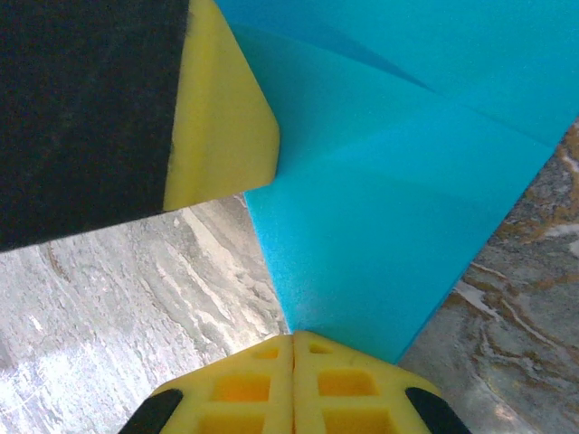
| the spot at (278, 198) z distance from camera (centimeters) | 9.1 |
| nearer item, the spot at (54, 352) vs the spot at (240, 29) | spot at (240, 29) |
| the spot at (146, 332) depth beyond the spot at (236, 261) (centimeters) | 2.7 |
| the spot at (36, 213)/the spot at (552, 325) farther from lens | spot at (552, 325) |
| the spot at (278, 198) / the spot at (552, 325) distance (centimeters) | 6.4 |
